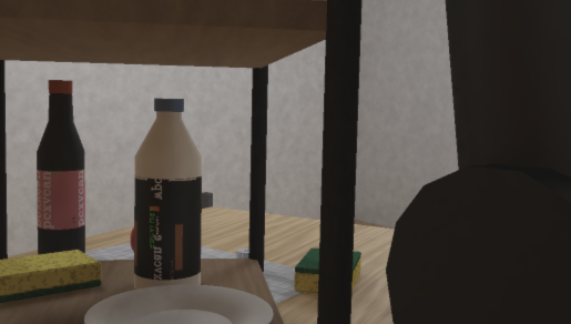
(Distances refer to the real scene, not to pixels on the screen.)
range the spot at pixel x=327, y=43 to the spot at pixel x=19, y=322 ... 0.374 m.
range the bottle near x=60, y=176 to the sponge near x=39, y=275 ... 0.217 m.
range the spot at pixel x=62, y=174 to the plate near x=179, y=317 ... 0.336 m.
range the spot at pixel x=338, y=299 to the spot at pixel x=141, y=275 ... 0.325 m.
